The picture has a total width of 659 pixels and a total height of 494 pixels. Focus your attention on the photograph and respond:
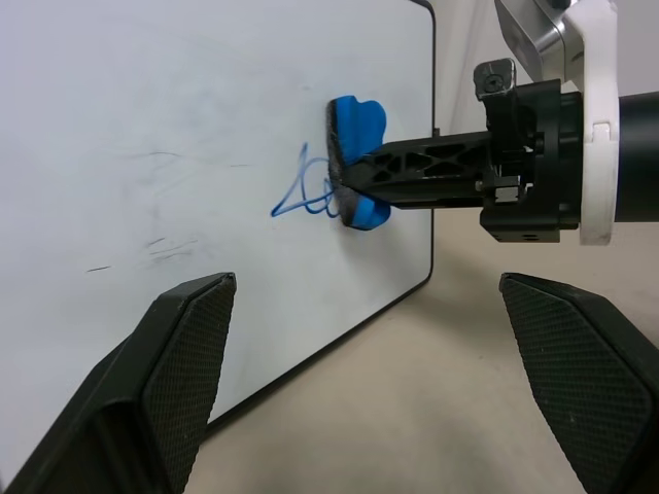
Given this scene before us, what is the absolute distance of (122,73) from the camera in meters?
0.129

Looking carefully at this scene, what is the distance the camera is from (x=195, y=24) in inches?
5.72

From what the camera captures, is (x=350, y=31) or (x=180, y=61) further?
(x=350, y=31)

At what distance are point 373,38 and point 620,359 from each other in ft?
0.687

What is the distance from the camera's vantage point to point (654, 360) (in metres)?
0.063

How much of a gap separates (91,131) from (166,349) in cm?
9.2

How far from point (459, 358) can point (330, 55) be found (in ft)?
0.618

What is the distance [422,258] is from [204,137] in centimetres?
20.4

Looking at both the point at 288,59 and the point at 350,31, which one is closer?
the point at 288,59

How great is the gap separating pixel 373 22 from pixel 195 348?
0.208 m

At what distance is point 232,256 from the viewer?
175 mm

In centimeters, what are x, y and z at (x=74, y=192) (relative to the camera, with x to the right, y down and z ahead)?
(-7.9, -1.7, 12.4)

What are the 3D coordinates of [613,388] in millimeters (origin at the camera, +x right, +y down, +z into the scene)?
(46, 23, 65)

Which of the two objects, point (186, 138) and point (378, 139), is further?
point (378, 139)

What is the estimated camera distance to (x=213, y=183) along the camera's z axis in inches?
6.39

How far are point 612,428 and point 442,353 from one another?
0.627 feet

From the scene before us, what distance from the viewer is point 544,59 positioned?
0.526ft

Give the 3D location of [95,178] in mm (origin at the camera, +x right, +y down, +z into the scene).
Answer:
(-75, -22, 128)

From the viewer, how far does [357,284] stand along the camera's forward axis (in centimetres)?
25.3

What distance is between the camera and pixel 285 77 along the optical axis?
0.182 m

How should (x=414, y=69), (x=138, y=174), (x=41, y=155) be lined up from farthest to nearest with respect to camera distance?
(x=414, y=69), (x=138, y=174), (x=41, y=155)

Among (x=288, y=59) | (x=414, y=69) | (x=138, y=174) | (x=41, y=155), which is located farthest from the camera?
(x=414, y=69)

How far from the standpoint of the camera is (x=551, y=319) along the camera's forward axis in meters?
0.082
